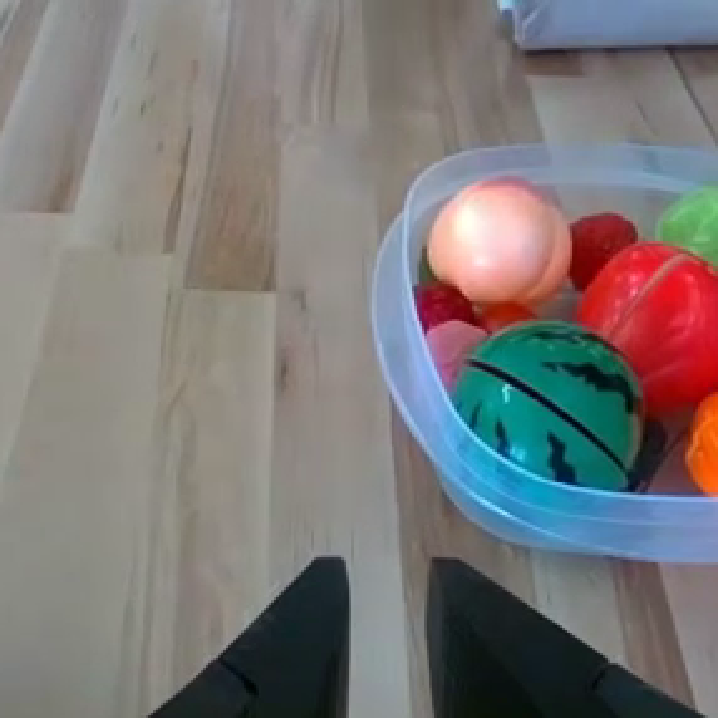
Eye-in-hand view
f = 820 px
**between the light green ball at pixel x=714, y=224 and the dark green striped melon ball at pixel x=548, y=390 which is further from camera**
light green ball

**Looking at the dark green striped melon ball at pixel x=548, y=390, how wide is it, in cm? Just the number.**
5.7

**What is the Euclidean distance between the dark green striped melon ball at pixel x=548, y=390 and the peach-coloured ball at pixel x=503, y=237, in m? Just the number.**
0.075

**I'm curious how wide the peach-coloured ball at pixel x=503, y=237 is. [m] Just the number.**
0.050

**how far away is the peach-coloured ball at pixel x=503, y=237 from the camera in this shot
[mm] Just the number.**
287

